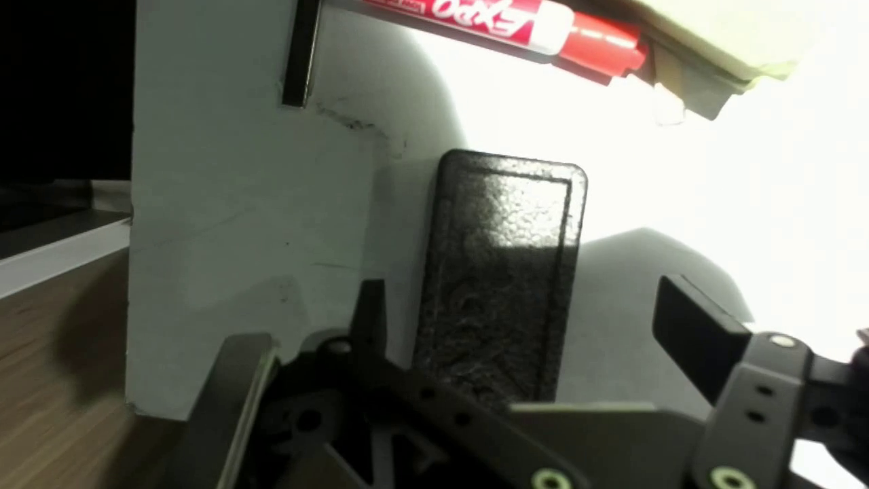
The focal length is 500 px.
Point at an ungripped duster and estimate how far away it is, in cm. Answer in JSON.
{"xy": [500, 272], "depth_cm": 19.0}
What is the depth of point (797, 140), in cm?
17.5
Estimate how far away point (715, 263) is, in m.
0.18
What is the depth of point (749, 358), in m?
0.11
